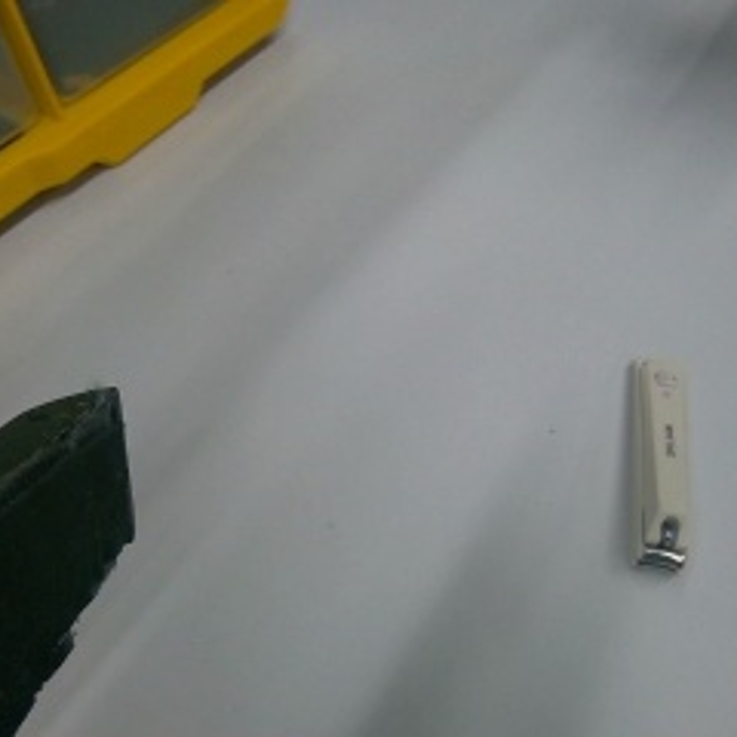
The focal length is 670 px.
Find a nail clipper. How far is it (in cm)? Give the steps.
Location: (661, 462)
Edges: (631, 464), (687, 463)
Size in pixels = √((687 − 631)² + (464 − 463)²) = 56 px
Physical size ≈ 1.5 cm
Depth = focal length × physical size ÷ size in pixels = 670 × 1.5 ÷ 56 = 17.9 cm
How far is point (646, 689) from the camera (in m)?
0.165
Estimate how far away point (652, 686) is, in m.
0.165
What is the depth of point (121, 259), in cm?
24.6
